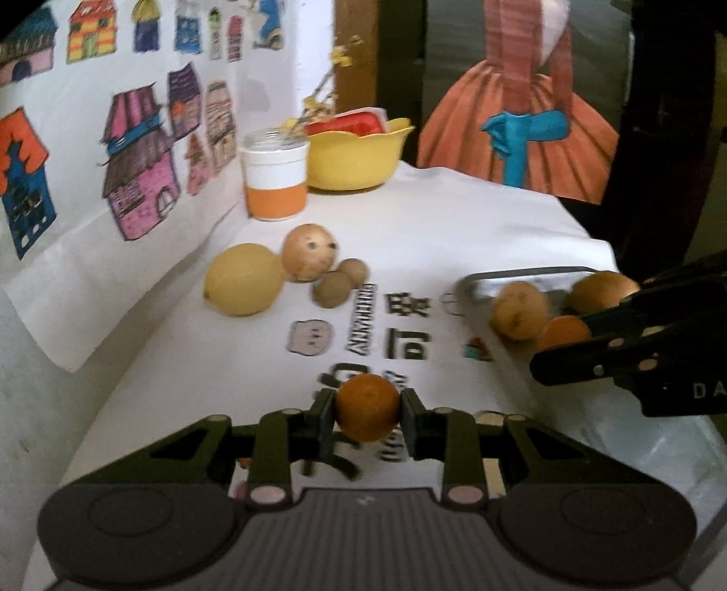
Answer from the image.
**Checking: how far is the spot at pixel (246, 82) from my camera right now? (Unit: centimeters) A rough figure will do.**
Approximately 33 cm

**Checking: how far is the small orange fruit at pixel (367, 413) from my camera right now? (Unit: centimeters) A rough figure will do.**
Approximately 14 cm

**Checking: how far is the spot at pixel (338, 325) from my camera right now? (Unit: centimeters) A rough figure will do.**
Approximately 26 cm

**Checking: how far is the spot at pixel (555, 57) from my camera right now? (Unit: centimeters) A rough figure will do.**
Approximately 58 cm

